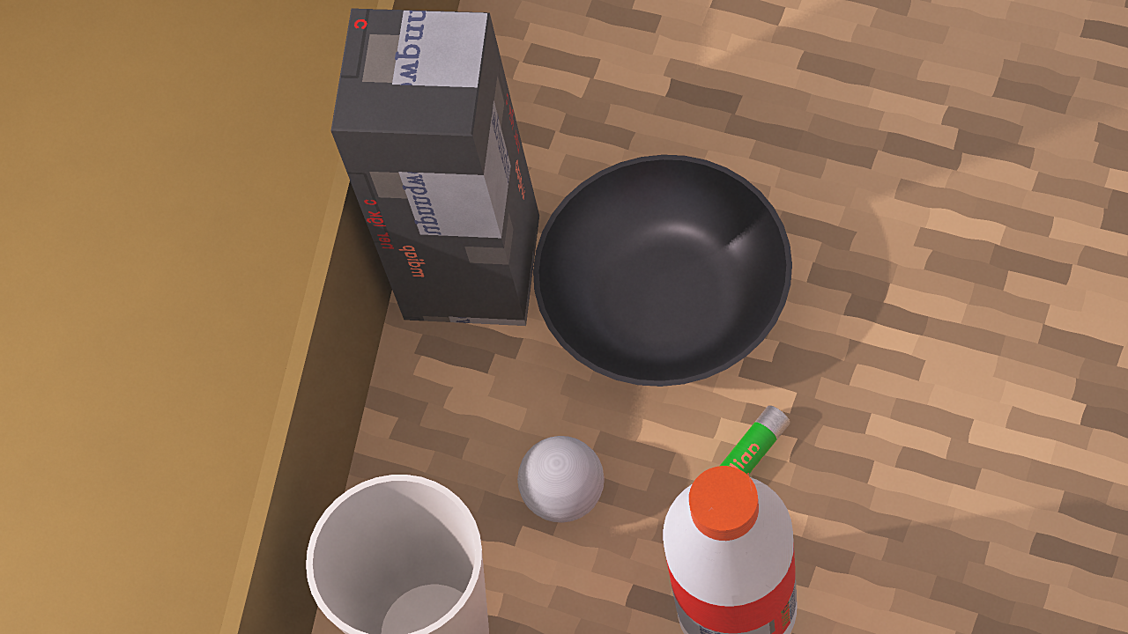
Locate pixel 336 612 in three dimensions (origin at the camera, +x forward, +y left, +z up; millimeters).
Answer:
(1090, 104, -135)

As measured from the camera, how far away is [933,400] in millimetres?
1203

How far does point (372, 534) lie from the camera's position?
1.126 metres

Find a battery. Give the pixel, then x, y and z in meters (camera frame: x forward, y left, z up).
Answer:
(758, 440), at (1.188, -0.097, -0.062)

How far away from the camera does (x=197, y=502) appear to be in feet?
3.996

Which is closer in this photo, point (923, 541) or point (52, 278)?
point (923, 541)

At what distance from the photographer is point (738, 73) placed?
129.7cm

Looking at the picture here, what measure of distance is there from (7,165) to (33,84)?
0.052 m

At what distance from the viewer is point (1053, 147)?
125.7 centimetres

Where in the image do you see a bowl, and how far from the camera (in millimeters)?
[662, 270], 1246 millimeters

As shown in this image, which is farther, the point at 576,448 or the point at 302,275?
the point at 302,275

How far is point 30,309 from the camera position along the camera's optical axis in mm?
1277

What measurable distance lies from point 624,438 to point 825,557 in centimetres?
12.0

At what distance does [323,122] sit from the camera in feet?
4.291

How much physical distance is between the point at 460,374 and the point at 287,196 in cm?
14.5

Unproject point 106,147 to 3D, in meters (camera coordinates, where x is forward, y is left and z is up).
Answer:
(1.316, 0.252, 0.093)

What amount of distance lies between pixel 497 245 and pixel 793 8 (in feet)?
0.840

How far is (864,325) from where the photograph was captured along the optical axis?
4.017 ft
